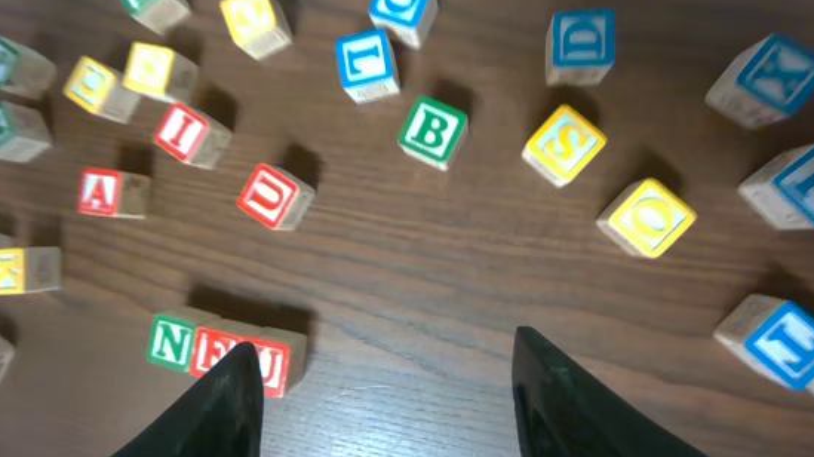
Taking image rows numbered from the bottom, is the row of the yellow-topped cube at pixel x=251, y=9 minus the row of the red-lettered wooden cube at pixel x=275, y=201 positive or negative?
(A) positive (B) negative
(A)

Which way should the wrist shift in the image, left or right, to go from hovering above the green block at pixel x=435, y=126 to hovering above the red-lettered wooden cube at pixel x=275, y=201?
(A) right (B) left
(B)

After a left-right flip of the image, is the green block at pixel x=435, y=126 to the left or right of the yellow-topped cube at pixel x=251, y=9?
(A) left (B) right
(A)

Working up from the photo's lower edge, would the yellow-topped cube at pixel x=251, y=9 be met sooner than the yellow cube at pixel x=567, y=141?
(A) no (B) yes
(A)

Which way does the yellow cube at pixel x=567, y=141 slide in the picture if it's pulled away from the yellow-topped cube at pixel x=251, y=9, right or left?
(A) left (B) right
(B)

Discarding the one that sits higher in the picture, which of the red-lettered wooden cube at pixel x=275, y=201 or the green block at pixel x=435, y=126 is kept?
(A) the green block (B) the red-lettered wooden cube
(B)

